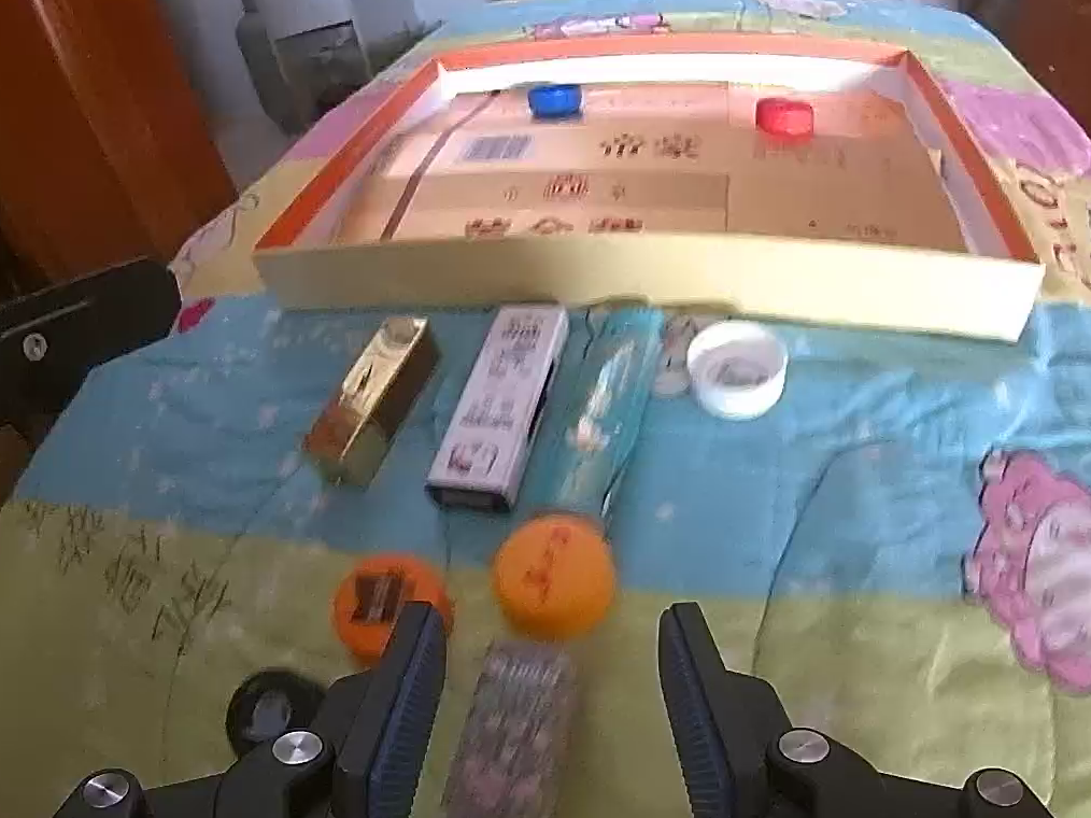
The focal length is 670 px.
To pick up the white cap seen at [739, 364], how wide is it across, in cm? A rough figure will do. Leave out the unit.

3

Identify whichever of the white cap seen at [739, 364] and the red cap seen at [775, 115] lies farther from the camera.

red cap

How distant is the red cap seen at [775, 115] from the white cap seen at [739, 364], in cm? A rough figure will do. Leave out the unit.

17

